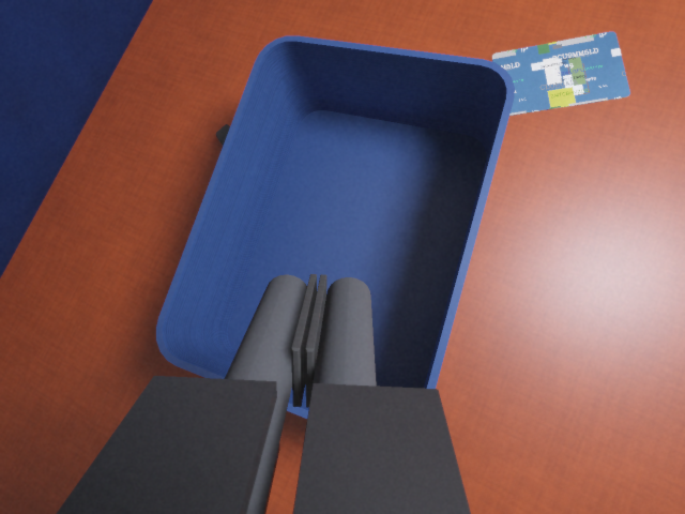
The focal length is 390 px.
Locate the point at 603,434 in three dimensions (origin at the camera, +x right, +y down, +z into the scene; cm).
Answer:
(15.8, 10.8, 23.8)

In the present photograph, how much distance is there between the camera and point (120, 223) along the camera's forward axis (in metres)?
0.345

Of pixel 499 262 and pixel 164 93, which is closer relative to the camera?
pixel 499 262

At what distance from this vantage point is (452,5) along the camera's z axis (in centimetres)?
31.9

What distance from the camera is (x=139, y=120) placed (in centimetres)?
36.4

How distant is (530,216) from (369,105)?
0.141m

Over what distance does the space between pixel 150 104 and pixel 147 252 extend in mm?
142

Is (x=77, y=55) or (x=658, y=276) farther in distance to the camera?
(x=77, y=55)

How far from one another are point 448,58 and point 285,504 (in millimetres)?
303

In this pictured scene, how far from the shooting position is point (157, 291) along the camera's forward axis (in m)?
0.323

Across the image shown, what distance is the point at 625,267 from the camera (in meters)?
0.254

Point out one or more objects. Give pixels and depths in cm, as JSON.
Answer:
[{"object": "bin", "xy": [344, 199], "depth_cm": 30.2}, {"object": "card", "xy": [565, 73], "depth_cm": 28.7}]

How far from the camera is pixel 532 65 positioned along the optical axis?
0.294 m

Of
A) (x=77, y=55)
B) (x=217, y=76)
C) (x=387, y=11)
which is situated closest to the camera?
(x=387, y=11)

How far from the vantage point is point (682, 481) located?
0.226 meters

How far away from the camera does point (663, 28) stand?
28.0 centimetres

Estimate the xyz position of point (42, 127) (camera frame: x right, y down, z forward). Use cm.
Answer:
(-41.7, -17.9, 54.5)

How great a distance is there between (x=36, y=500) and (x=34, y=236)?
0.727 feet
